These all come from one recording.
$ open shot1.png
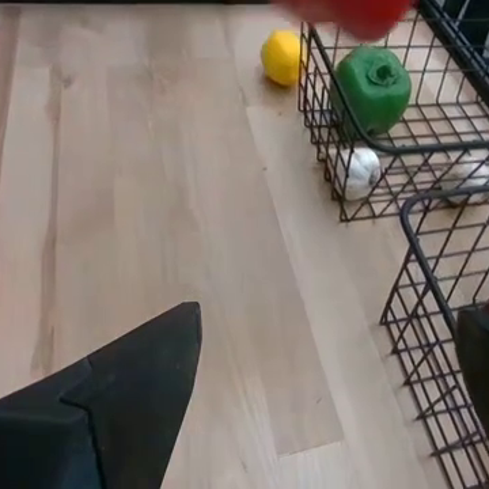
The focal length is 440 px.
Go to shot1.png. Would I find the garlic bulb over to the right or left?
right

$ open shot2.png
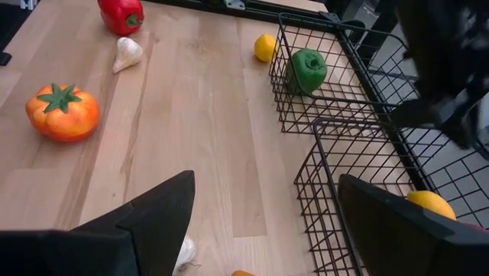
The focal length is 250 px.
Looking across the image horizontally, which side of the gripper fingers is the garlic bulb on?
left

